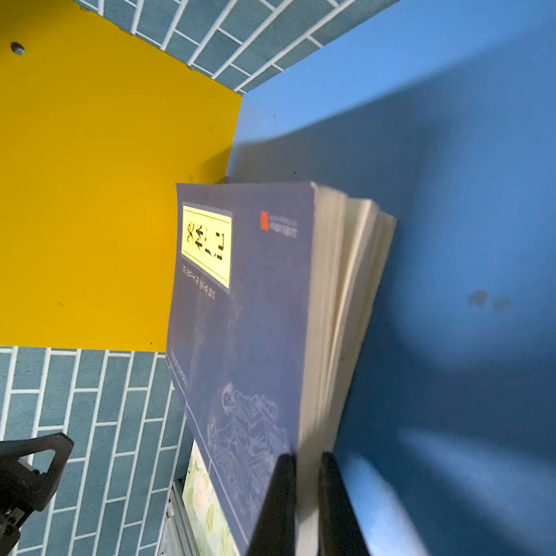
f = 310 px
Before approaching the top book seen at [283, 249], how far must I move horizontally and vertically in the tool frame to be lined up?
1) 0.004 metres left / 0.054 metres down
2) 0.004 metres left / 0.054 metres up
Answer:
2
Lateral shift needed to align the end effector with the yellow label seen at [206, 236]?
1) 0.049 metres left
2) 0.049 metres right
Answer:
1
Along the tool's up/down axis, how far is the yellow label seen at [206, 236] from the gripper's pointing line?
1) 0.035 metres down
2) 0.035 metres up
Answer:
2
